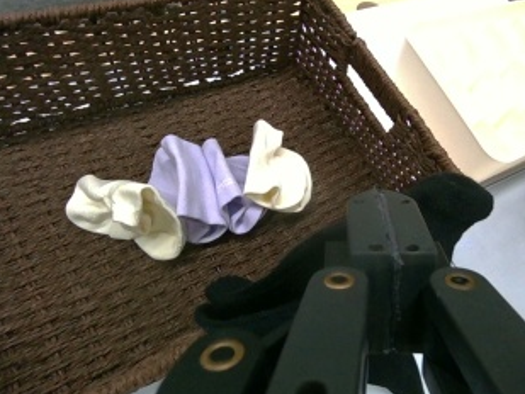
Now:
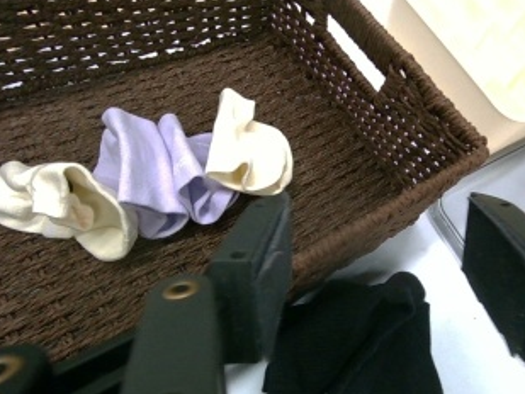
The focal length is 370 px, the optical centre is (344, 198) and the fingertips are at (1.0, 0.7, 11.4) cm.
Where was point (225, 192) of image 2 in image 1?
[256, 208]
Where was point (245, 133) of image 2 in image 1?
[274, 157]
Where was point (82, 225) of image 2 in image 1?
[142, 230]
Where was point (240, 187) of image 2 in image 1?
[269, 205]
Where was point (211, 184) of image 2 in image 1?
[246, 202]
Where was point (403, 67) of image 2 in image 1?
[409, 118]
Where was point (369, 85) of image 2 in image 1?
[380, 126]
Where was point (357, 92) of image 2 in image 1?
[369, 129]
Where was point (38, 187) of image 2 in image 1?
[117, 201]
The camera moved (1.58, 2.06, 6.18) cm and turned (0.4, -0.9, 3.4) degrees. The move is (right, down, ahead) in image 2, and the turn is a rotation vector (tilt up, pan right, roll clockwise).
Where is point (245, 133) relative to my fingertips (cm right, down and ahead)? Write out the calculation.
Same point in image 1: (274, 157)
Lens distortion: small
With the camera's turn undone = (274, 157) rotated by (-0.4, 0.9, -3.4) degrees = (278, 164)
Disparity in x = 278 - 245 = 33 px
Pixels from centre = 278 - 344 = -66 px
Depth = (focal length × move right - pixels from centre × move ahead) / disparity = (370 × 1.58 - (-66) × 6.18) / 33 = (584.6 - (-407.88)) / 33 = 992.48 / 33 = 30.1 cm
Right of the camera = (x - centre x) × depth / focal length = (245 - 344) × 30.1 / 370 = -8.1 cm
Down from the camera = (y - centre y) × depth / focal length = (133 - 198) × 30.1 / 370 = -5.3 cm
Offset = (right, down, depth) - fingertips = (-8.1, -5.3, 30.1) - (1.0, 0.7, 11.4) = (-9.1, -6.0, 18.7) cm
Between the fingers? no
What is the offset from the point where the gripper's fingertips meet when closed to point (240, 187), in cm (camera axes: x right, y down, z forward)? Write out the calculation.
Same point in image 1: (269, 205)
Lens distortion: small
With the camera's turn undone = (269, 205) rotated by (-0.4, 0.9, -3.4) degrees = (276, 212)
Disparity in x = 276 - 240 = 36 px
Pixels from centre = 276 - 344 = -68 px
Depth = (focal length × move right - pixels from centre × move ahead) / disparity = (370 × 1.58 - (-68) × 6.18) / 36 = (584.6 - (-420.24)) / 36 = 1004.84 / 36 = 27.9 cm
Right of the camera = (x - centre x) × depth / focal length = (240 - 344) × 27.9 / 370 = -7.8 cm
Down from the camera = (y - centre y) × depth / focal length = (187 - 198) × 27.9 / 370 = -0.8 cm
Offset = (right, down, depth) - fingertips = (-7.8, -0.8, 27.9) - (1.0, 0.7, 11.4) = (-8.8, -1.5, 16.5) cm
Between the fingers? no
